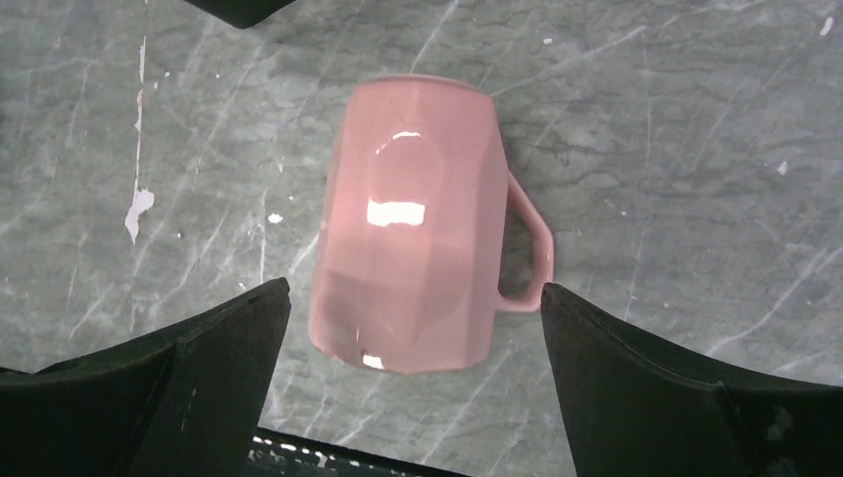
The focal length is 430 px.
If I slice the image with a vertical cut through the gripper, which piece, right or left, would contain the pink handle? Right.
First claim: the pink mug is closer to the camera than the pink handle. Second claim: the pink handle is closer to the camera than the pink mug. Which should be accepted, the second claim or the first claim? The first claim.
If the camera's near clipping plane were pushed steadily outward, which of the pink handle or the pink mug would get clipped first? The pink mug.
